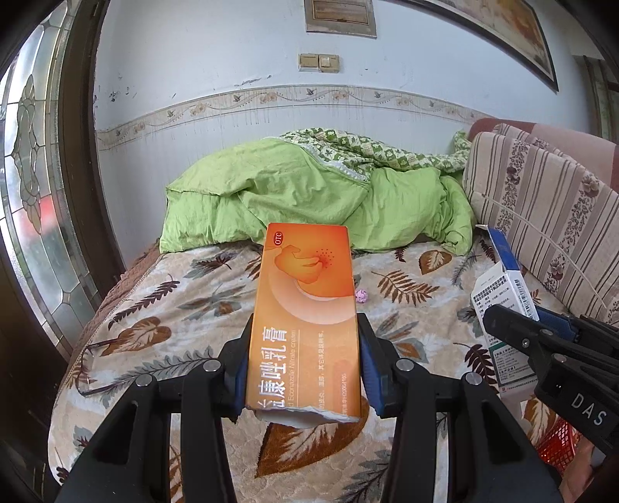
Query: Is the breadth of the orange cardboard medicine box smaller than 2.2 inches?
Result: yes
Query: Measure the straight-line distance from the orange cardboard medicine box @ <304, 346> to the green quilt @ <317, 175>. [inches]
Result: approximately 25.9 inches
